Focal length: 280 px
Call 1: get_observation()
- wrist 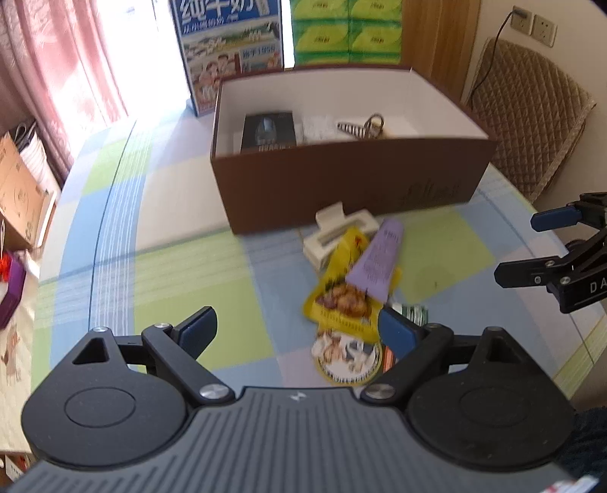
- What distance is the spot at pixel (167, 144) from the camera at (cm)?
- In this image, the depth of the spot at pixel (167, 144) is roughly 48.9 cm.
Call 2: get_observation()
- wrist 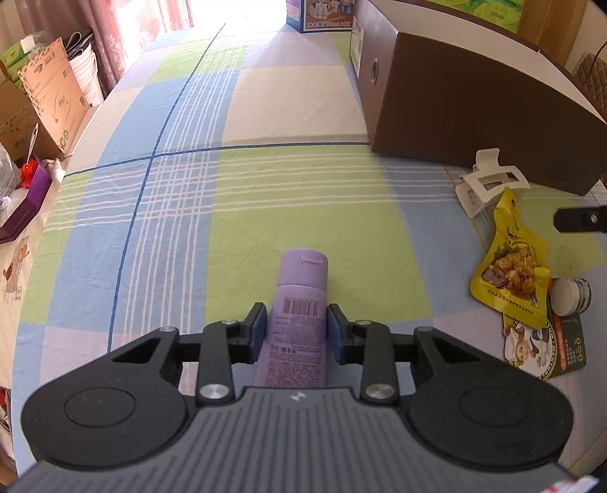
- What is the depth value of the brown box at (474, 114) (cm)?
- The distance from the camera to the brown box at (474, 114) is 19.0 cm.
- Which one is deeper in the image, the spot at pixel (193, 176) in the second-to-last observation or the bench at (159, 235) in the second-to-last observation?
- As for the bench at (159, 235) in the second-to-last observation and the spot at pixel (193, 176) in the second-to-last observation, the farther away is the spot at pixel (193, 176) in the second-to-last observation.
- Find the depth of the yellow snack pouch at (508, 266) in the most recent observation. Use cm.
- The distance between the camera and the yellow snack pouch at (508, 266) in the most recent observation comes out to 17.5 cm.
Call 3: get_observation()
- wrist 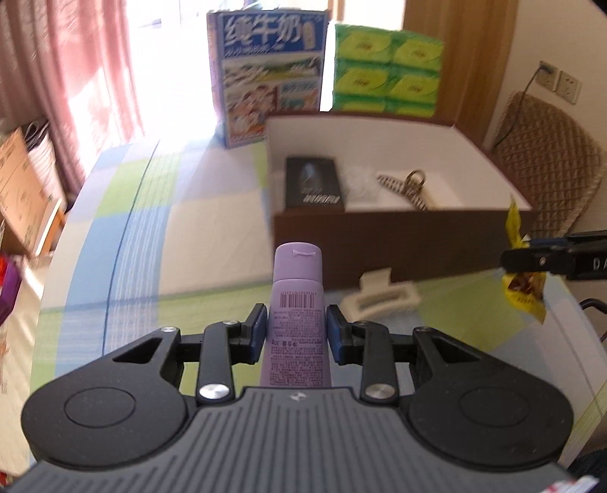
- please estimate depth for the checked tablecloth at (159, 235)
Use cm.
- The camera sees the checked tablecloth at (159, 235) at a depth of 37.7 cm.
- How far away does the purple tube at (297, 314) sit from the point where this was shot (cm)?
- Looking through the camera, the purple tube at (297, 314) is about 13.8 cm away.
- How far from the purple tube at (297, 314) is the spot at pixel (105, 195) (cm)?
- The Euclidean distance from the spot at pixel (105, 195) to the purple tube at (297, 314) measures 48.5 cm.
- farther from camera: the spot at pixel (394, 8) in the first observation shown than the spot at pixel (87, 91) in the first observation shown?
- No
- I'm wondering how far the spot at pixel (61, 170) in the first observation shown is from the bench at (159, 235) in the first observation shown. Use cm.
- The bench at (159, 235) in the first observation shown and the spot at pixel (61, 170) in the first observation shown are 150.8 cm apart.
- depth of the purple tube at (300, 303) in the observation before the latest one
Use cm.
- The purple tube at (300, 303) in the observation before the latest one has a depth from the camera of 14.0 cm.
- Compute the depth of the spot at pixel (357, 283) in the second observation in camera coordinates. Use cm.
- The distance from the camera to the spot at pixel (357, 283) in the second observation is 18.8 cm.
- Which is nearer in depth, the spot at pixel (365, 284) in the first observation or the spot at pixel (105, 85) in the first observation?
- Comparing the spot at pixel (365, 284) in the first observation and the spot at pixel (105, 85) in the first observation, the smaller distance from the camera belongs to the spot at pixel (365, 284) in the first observation.
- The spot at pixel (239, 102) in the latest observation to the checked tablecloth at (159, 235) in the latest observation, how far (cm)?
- Straight-line distance, the spot at pixel (239, 102) in the latest observation to the checked tablecloth at (159, 235) in the latest observation: 29.4 cm.
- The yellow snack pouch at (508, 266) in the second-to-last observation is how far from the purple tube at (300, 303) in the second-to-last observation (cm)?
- The purple tube at (300, 303) in the second-to-last observation and the yellow snack pouch at (508, 266) in the second-to-last observation sit about 16.6 cm from each other.
